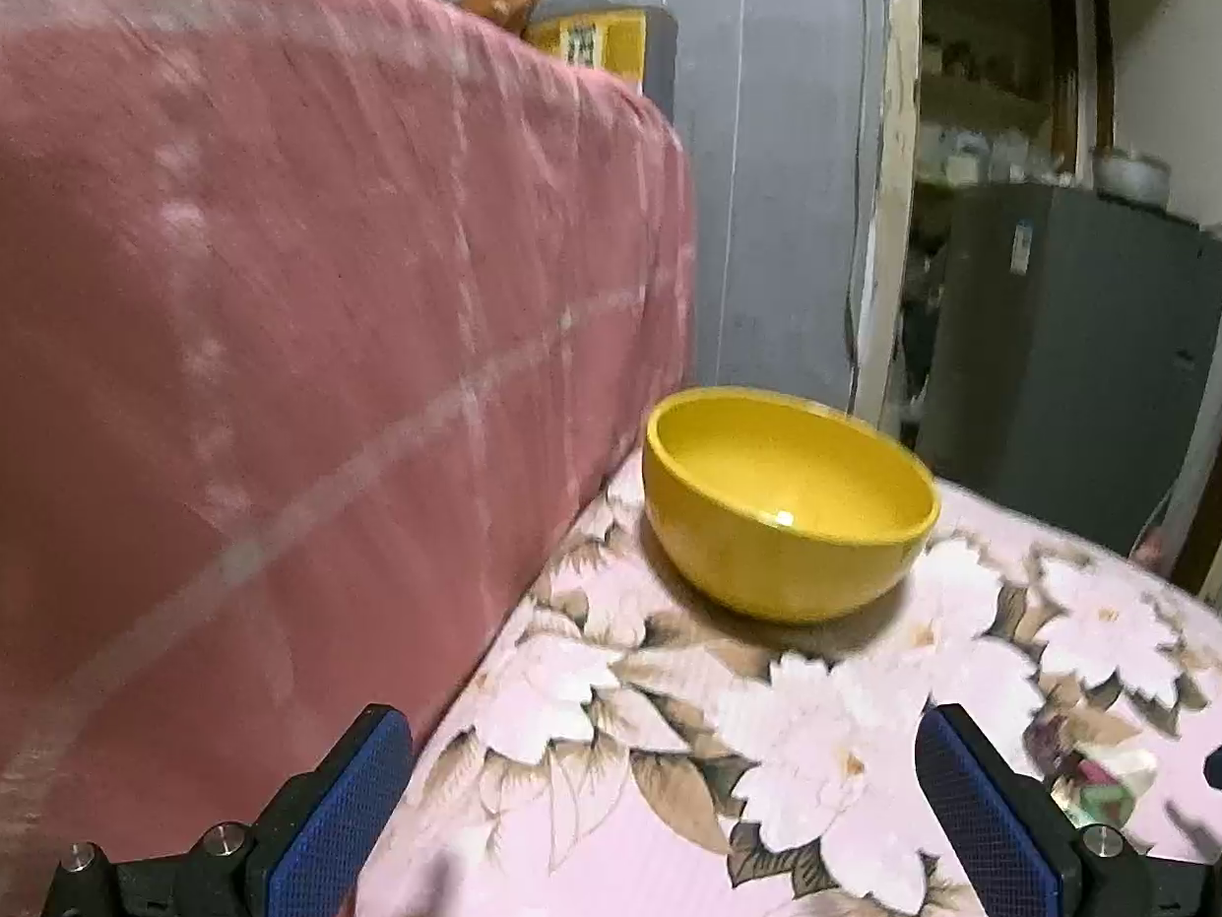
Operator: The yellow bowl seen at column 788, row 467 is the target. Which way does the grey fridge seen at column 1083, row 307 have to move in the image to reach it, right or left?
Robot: left
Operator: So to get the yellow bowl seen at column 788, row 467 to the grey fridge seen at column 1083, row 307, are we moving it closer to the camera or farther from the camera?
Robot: farther
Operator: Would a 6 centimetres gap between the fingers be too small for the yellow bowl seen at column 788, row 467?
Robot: yes
